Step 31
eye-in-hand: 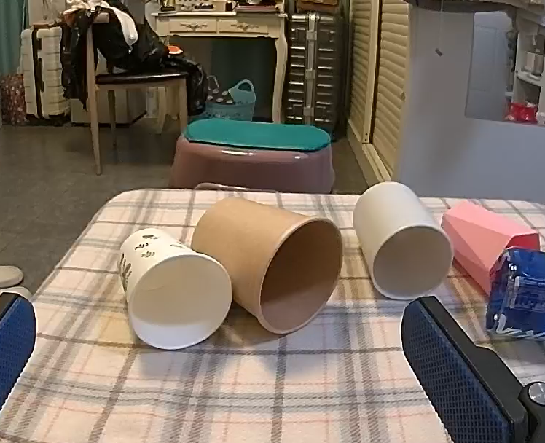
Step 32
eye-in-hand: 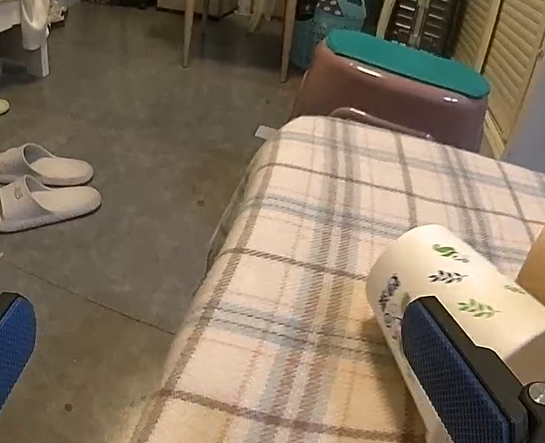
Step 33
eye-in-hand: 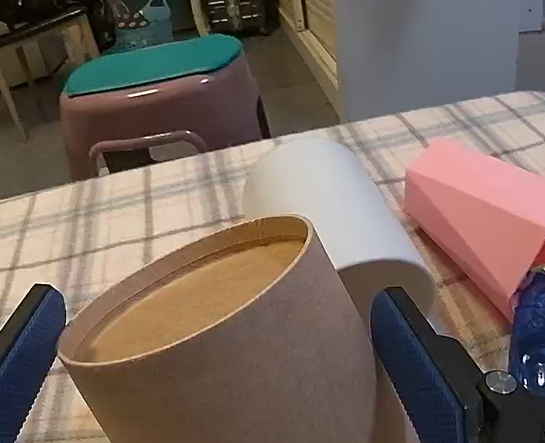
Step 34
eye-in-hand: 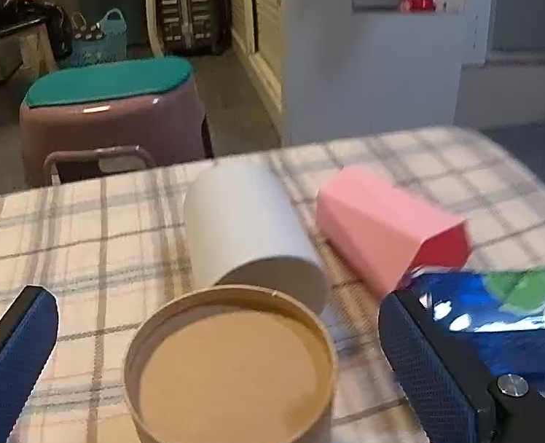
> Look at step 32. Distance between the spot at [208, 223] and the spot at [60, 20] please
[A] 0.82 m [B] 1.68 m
B
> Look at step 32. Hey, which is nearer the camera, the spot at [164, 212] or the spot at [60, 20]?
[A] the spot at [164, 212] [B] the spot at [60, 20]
A
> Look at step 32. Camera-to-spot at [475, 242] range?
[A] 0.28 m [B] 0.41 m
A
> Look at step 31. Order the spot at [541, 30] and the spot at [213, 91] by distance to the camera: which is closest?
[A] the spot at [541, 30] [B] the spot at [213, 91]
A
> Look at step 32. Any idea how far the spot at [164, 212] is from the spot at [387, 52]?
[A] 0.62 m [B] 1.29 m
A
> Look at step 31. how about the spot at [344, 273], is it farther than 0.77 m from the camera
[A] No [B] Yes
A
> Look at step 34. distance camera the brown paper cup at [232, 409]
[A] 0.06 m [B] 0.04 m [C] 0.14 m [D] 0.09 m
C
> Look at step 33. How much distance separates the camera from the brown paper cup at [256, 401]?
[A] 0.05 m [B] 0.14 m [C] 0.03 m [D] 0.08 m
D
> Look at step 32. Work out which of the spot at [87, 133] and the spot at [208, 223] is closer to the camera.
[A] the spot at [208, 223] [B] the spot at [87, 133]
A
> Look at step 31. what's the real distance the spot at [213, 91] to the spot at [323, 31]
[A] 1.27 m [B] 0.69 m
B
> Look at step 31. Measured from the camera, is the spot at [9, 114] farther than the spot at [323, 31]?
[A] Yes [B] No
A
